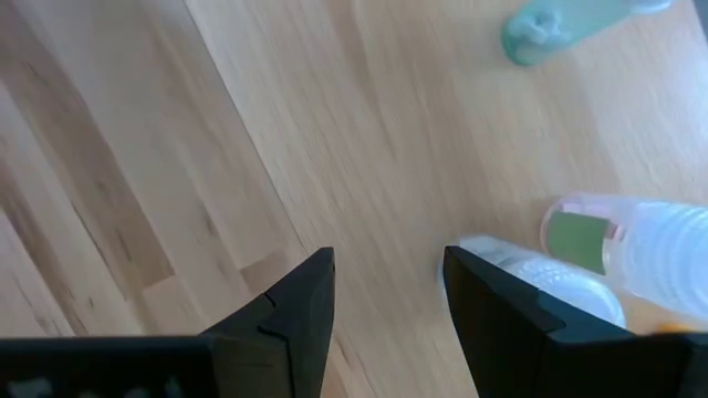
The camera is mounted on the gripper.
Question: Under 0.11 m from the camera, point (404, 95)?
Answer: no

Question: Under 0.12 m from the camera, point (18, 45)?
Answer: no

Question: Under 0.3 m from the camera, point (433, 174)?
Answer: yes

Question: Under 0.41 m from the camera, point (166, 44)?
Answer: yes

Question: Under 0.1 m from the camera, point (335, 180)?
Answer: no

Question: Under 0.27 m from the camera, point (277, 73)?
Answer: yes

